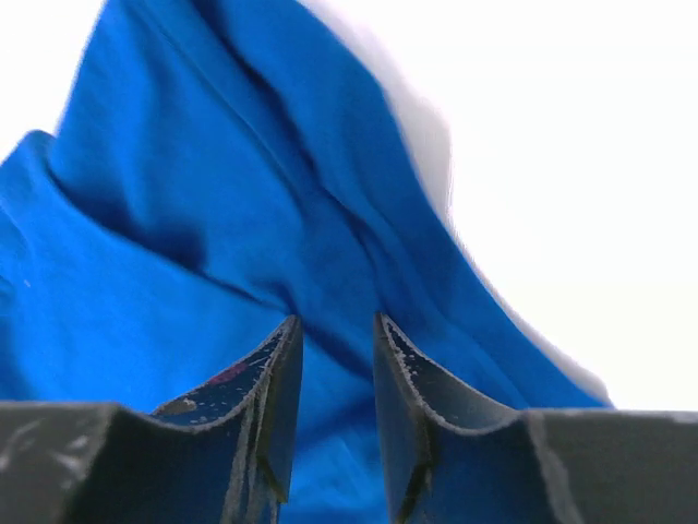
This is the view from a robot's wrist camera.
The spot at (x=215, y=39) sits 13 cm from the camera.
The camera sees the spot at (x=378, y=245) at a depth of 15 cm.
Of the spot at (x=477, y=225) and the spot at (x=615, y=505), the lower depth value goes to the spot at (x=615, y=505).
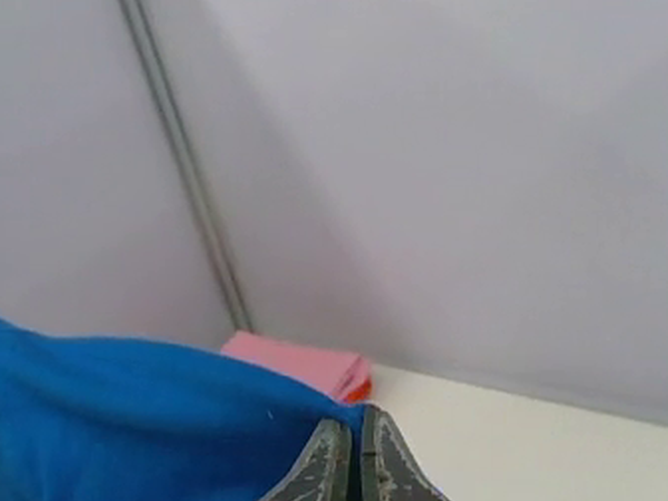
The spot at (x=247, y=336) sits 125 cm from the camera.
The camera sees the spot at (x=68, y=66) at a depth of 108 cm.
Of the spot at (x=249, y=177) and the spot at (x=587, y=255), the lower depth value goes to the spot at (x=587, y=255).
